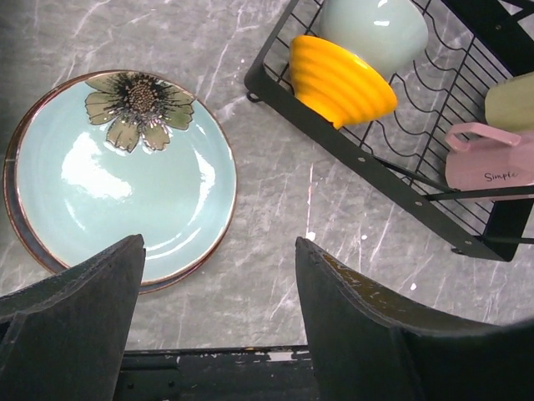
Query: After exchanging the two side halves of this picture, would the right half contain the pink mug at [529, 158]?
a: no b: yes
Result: a
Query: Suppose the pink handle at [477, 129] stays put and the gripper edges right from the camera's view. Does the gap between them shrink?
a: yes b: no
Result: a
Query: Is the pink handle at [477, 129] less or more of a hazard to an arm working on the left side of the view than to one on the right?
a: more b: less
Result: b
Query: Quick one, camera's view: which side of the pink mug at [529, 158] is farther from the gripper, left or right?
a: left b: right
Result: b
